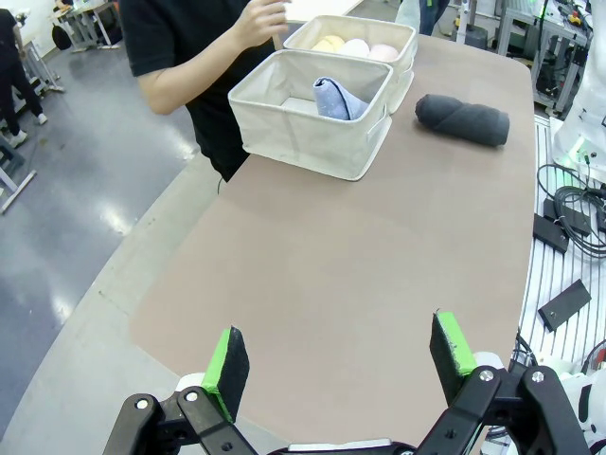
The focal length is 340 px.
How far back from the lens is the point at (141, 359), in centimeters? 136.9cm
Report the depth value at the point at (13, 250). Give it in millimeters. 1867mm
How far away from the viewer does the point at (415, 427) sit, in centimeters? 40.1cm
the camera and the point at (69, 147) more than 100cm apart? yes
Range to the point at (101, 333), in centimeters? 145.9cm
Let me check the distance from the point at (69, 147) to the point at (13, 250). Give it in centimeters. 103.8cm
